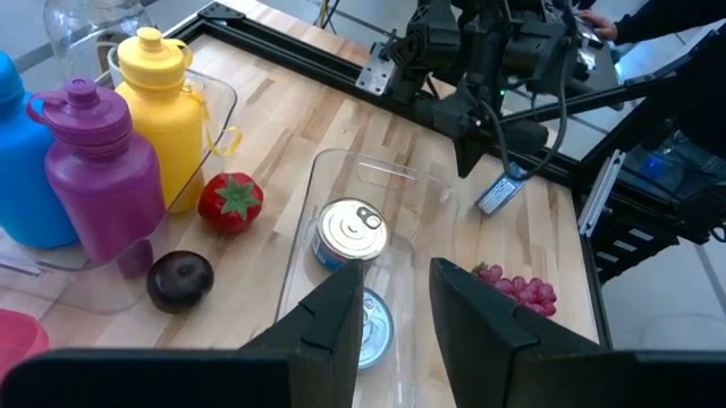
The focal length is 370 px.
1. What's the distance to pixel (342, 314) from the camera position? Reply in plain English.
Measured from the camera, pixel (342, 314) is 3 in away.
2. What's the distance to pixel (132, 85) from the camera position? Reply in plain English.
Measured from the camera, pixel (132, 85) is 12 in away.
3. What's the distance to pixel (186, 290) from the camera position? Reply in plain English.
Measured from the camera, pixel (186, 290) is 13 in away.
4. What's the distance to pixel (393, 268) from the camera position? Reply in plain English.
Measured from the camera, pixel (393, 268) is 18 in away.
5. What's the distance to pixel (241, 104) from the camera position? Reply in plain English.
Measured from the camera, pixel (241, 104) is 22 in away.
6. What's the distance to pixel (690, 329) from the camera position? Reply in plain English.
Measured from the camera, pixel (690, 329) is 70 in away.
